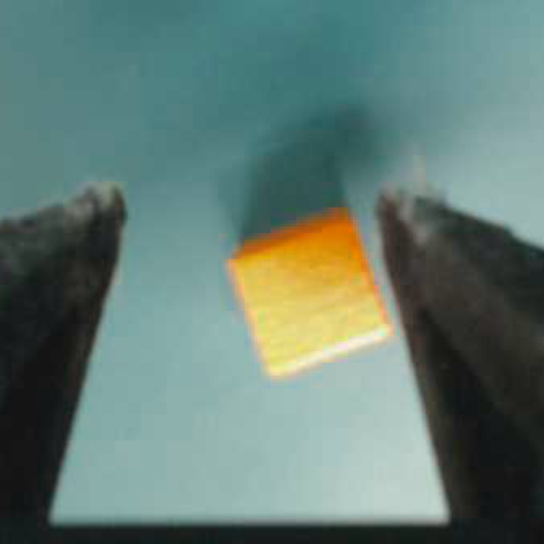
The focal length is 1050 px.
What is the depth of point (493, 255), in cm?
11.6
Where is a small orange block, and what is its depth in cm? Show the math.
Location: (305, 284)
Opposite edges: (284, 229), (332, 358)
Apparent span = sqrt((332 - 284)^2 + (358 - 229)^2) = 138 px
Actual span ≈ 2.7 cm
Distance from the camera = focal length * actual span / apparent span = 1050 * 2.7 / 138 = 20.5 cm
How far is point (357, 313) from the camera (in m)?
0.204
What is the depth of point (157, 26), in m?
0.226
